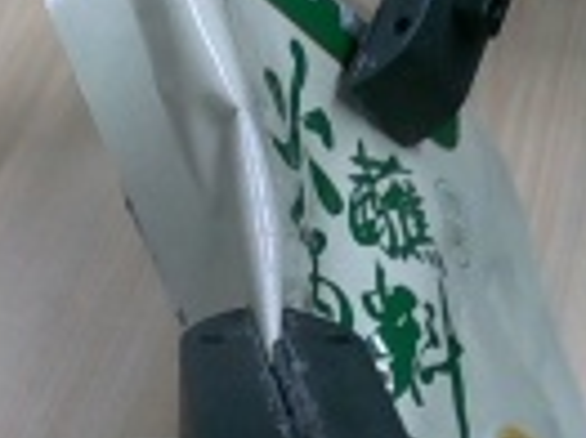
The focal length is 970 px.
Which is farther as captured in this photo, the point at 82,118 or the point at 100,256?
the point at 82,118

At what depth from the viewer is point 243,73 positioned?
109 millimetres

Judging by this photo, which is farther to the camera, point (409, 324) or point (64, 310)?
point (64, 310)

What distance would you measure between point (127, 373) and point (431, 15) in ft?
0.353

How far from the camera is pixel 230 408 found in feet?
0.281

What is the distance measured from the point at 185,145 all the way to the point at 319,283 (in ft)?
0.095

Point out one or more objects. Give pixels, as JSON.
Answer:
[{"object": "green-and-white pouch", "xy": [395, 288]}]

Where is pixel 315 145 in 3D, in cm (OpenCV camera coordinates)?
(0.3, -1.1, 15.2)

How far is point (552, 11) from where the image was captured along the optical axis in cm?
34.0

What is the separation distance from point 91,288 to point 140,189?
0.409 feet

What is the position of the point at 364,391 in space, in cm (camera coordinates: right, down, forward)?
(0.6, 1.6, 9.1)

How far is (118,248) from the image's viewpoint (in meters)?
0.245

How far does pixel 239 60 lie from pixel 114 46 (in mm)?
16

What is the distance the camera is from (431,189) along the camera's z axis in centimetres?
18.0

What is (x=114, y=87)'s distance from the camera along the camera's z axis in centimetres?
11.5

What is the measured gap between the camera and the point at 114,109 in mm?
115

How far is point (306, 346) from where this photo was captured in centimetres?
9.8

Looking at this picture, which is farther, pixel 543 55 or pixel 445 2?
pixel 543 55
